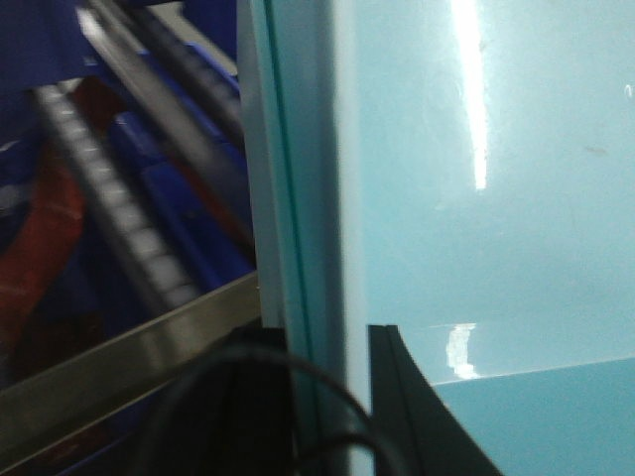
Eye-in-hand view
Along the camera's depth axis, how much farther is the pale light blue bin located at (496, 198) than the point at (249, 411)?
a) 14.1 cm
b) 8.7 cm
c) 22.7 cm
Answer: b
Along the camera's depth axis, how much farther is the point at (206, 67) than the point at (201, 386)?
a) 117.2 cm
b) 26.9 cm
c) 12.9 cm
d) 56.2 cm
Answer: d
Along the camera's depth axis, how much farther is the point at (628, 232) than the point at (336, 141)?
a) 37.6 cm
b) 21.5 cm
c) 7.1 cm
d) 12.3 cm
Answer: d
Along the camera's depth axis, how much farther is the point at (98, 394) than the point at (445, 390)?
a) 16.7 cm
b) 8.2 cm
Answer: a
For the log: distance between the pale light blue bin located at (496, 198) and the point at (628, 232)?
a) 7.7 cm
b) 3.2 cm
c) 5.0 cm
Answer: a
